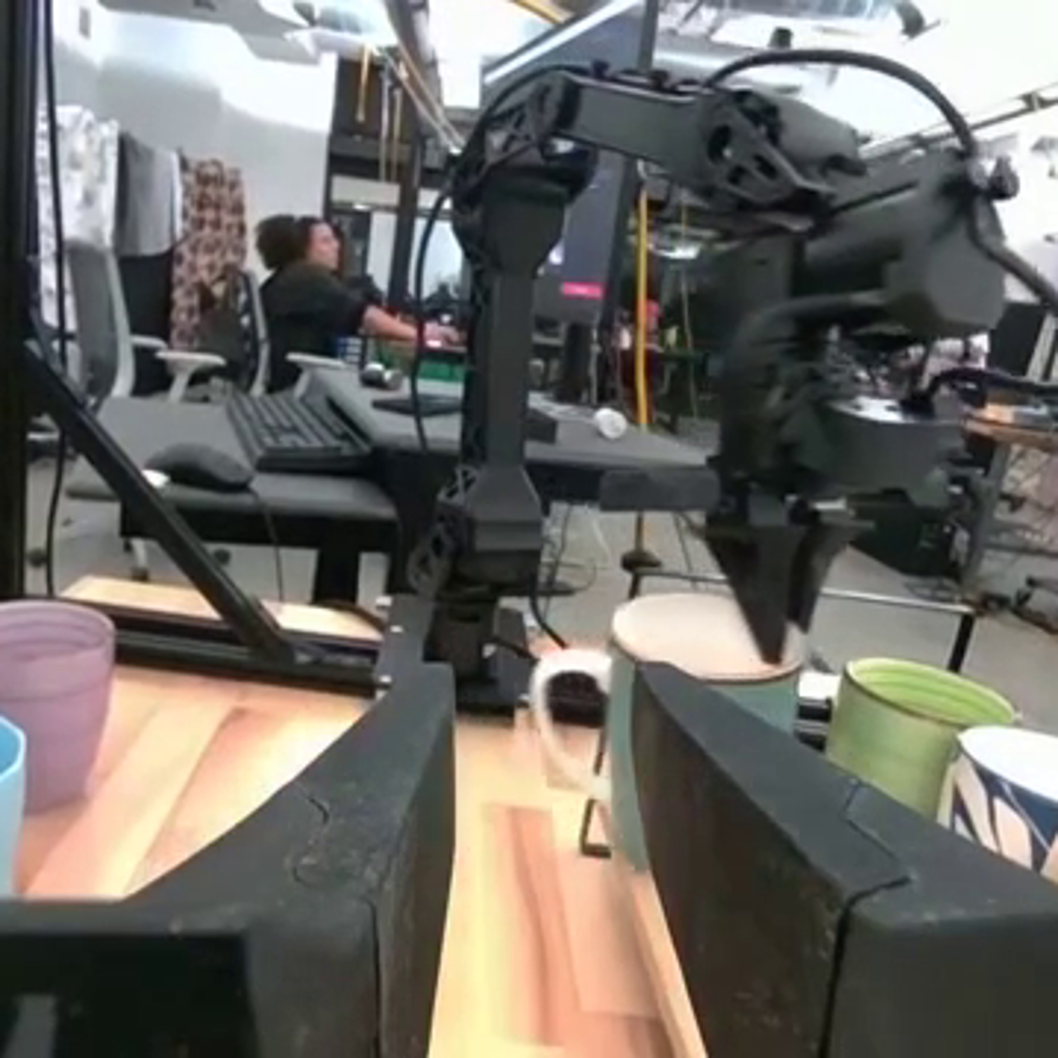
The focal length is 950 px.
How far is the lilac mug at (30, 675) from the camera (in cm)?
53.9
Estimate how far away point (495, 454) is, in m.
0.709
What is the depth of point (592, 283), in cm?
107.7
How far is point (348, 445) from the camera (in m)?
1.164
